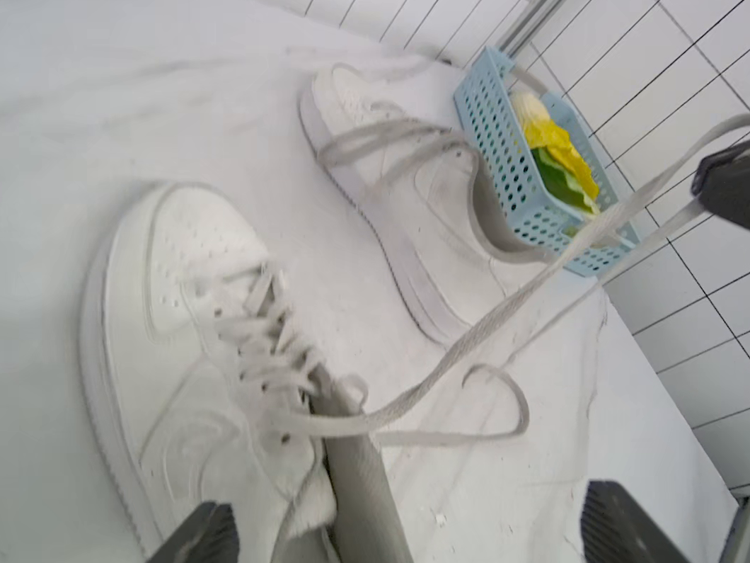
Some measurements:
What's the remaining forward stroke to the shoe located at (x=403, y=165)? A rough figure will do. About 30 centimetres
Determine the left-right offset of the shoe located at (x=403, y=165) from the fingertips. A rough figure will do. Right by 2 centimetres
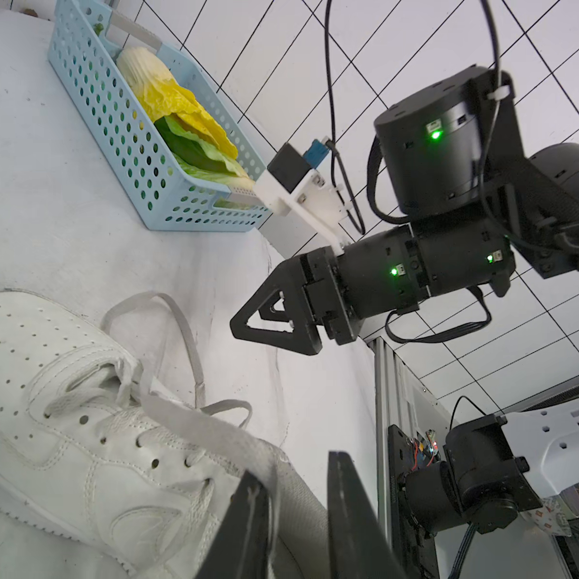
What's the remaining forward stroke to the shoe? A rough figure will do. About 5 centimetres
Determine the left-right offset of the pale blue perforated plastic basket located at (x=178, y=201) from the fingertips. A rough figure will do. Left by 10 centimetres
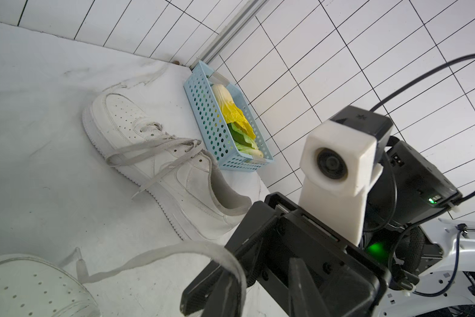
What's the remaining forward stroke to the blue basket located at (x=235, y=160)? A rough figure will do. About 37 centimetres
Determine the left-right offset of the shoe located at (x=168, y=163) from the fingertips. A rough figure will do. Left by 12 centimetres
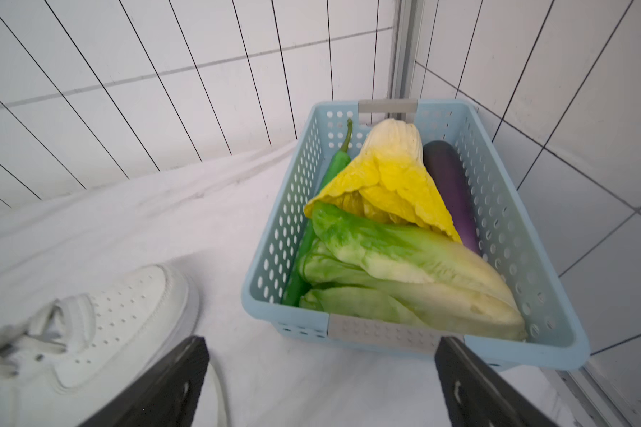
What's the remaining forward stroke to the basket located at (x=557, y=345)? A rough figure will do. About 3 centimetres
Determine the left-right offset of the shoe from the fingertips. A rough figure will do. Left by 20 centimetres
